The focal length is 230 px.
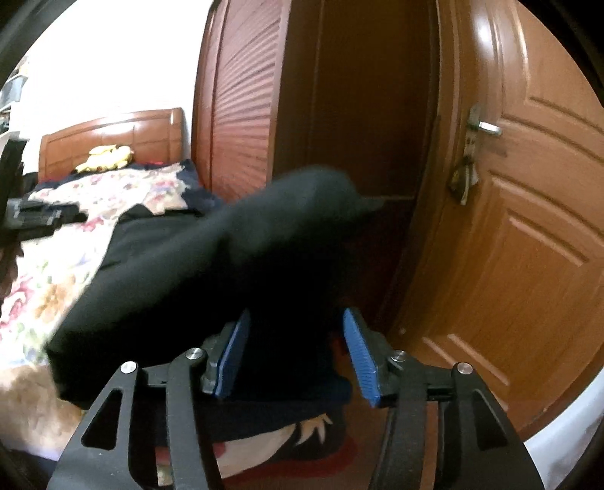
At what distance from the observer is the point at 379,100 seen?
0.45 meters

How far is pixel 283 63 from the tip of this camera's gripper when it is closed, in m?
0.42

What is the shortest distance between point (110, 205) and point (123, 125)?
1.23 m

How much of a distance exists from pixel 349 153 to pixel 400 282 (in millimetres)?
570

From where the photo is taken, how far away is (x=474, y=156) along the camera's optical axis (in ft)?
1.65

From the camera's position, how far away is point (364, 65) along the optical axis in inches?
15.34

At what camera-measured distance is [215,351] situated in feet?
0.25

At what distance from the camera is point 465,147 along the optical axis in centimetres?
52.5

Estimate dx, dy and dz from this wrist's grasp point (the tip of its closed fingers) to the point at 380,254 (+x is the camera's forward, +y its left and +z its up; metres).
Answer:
(0.593, -0.274, 0.023)

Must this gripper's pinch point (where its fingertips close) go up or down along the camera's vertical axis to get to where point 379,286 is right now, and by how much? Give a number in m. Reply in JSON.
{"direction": "down", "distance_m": 0.101}

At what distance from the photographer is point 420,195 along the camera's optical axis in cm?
69.6

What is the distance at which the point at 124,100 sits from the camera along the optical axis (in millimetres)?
1254

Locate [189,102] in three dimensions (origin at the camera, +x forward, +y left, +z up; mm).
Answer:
(1591, 935, 1299)

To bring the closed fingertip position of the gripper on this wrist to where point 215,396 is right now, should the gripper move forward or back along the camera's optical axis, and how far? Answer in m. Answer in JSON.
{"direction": "back", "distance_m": 0.070}

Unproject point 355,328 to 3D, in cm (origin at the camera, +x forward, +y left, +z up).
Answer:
(9.6, -2.6, -3.4)

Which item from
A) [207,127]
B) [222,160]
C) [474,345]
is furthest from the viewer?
[207,127]

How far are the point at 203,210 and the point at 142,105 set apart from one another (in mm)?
1762

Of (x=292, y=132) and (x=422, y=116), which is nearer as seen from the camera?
(x=292, y=132)

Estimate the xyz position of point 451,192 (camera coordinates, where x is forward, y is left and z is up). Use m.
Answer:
(0.597, -0.492, 0.180)

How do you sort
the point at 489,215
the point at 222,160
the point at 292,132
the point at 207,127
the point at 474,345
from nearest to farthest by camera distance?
1. the point at 292,132
2. the point at 489,215
3. the point at 474,345
4. the point at 222,160
5. the point at 207,127

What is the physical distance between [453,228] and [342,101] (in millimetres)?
513

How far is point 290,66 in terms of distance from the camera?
33.0 cm

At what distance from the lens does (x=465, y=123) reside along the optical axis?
1.654 feet

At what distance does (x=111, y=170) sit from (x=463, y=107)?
80.35 inches

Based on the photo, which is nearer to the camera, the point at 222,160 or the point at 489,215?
the point at 489,215

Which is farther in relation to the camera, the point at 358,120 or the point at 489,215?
the point at 489,215

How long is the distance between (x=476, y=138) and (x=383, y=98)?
0.33 m
